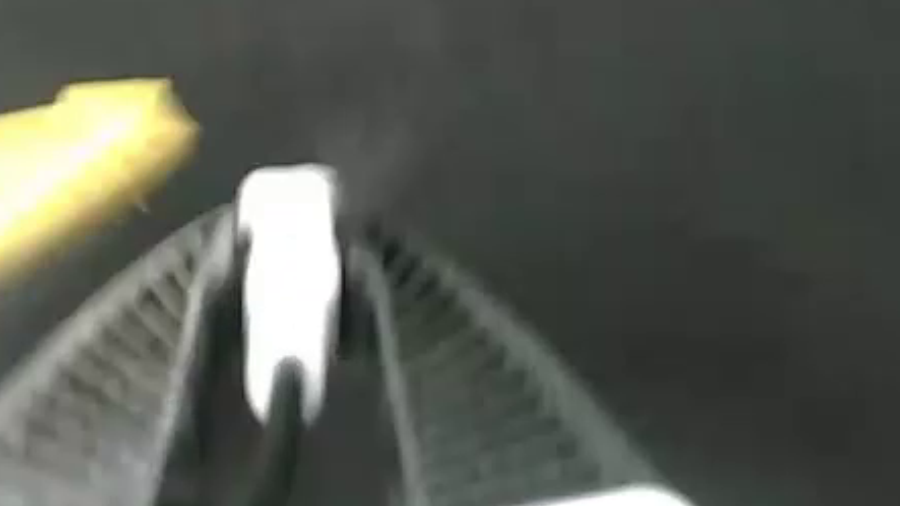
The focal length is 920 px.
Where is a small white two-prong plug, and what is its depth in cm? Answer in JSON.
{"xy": [285, 271], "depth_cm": 11.8}
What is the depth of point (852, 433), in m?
0.20
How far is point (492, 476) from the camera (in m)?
0.09
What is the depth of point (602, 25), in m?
0.23
